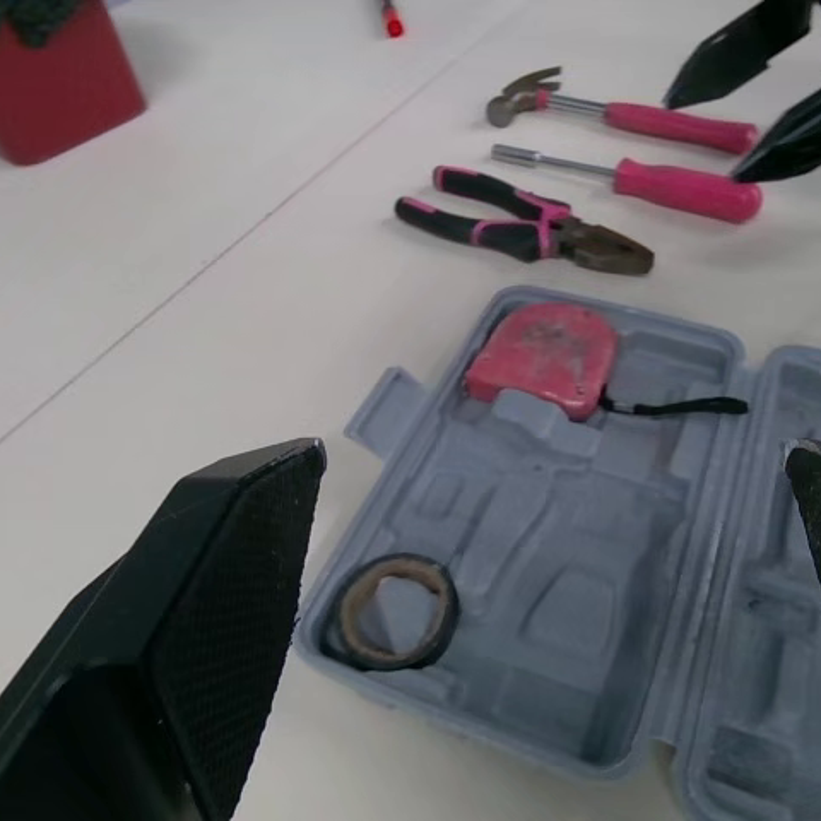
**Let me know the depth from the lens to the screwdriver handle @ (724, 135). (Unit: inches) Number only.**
17.1

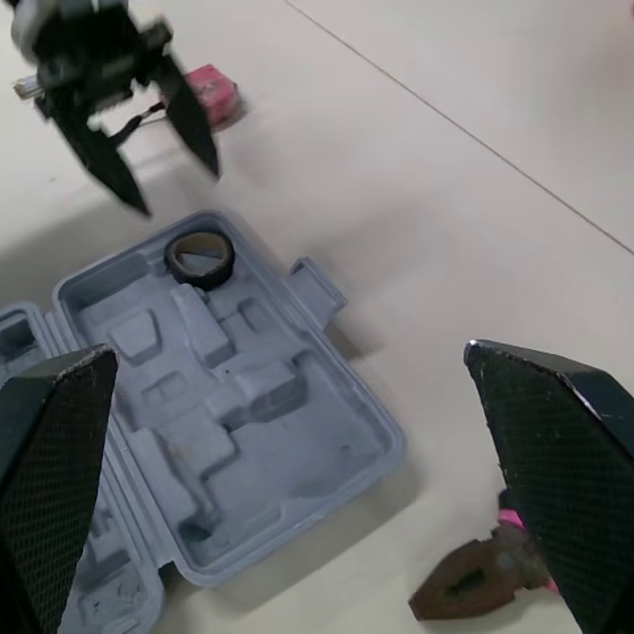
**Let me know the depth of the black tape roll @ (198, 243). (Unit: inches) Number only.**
13.4

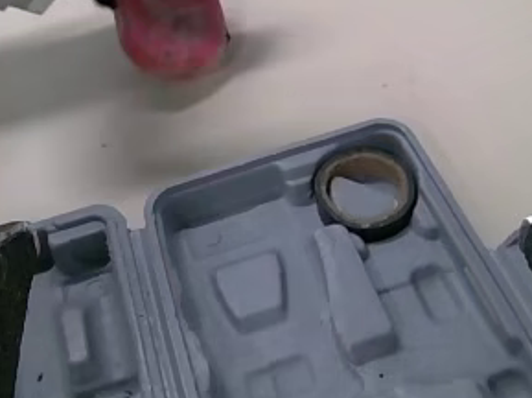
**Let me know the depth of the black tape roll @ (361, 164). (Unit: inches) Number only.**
12.5

